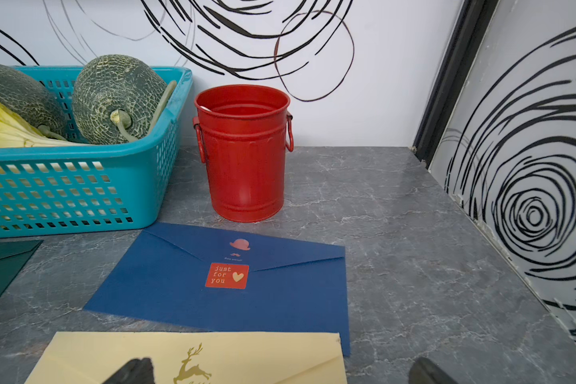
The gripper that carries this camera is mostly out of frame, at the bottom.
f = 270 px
The distance separating the red bucket located at (243, 166) from the fingertips is 20 cm.
The distance separating the melons located at (116, 97) from the fingertips is 33 cm.
